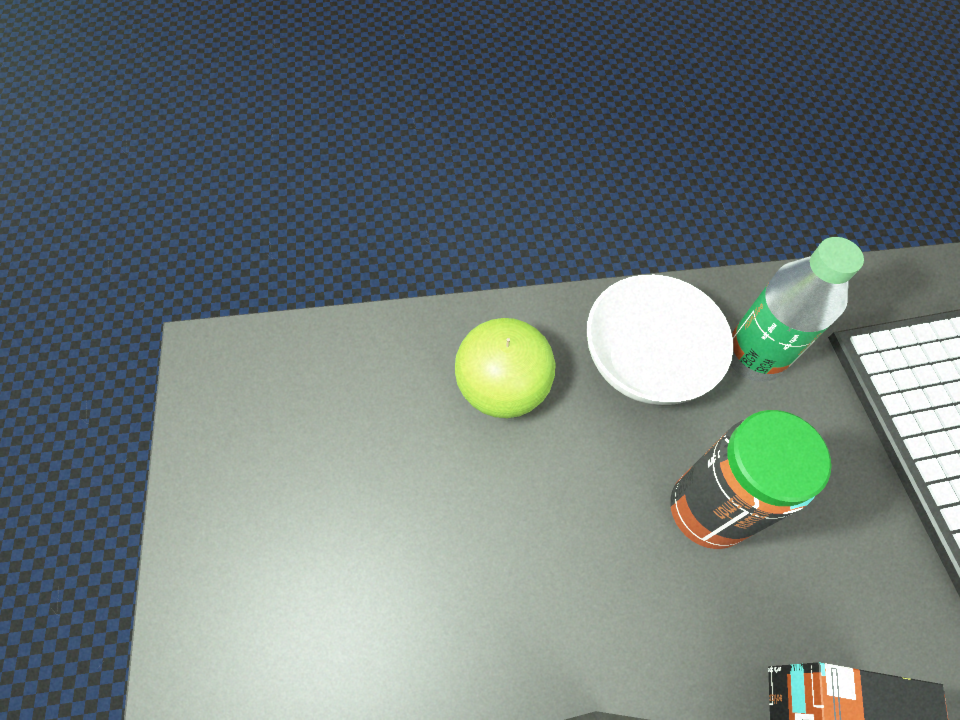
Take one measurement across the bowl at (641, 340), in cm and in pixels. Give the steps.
Actual size ≈ 11.5 cm
Edges: (588, 340), (732, 340)
Size in the image = 732 - 588 = 144 px
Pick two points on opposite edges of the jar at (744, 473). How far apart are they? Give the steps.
Actual size ≈ 6.0 cm
Edges: (723, 435), (773, 523)
Size in the image = sqrt((773 - 723)^2 + (523 - 435)^2) = 101 px
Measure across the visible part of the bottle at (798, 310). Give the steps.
Actual size ≈ 5.3 cm
Edges: (770, 282), (821, 333)
Size in the image = sqrt((821 - 770)^2 + (333 - 282)^2) = 72 px
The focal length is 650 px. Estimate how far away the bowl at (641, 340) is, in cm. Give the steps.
Distance = focal length * actual size / size in the image = 650 * 11.5 / 144 = 51.9 cm
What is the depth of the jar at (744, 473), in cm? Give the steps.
Distance = focal length * actual size / size in the image = 650 * 6.0 / 101 = 38.6 cm
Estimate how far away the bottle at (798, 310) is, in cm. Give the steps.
Distance = focal length * actual size / size in the image = 650 * 5.3 / 72 = 47.8 cm
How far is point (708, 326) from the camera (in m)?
0.549
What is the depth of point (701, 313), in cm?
55.2
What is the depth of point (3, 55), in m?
1.925
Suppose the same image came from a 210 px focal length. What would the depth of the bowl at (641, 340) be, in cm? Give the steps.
Distance = focal length * actual size / size in the image = 210 * 11.5 / 144 = 16.8 cm
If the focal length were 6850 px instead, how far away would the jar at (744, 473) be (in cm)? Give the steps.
Distance = focal length * actual size / size in the image = 6850 * 6.0 / 101 = 406.9 cm
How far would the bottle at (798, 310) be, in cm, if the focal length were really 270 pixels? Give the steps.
Distance = focal length * actual size / size in the image = 270 * 5.3 / 72 = 19.9 cm
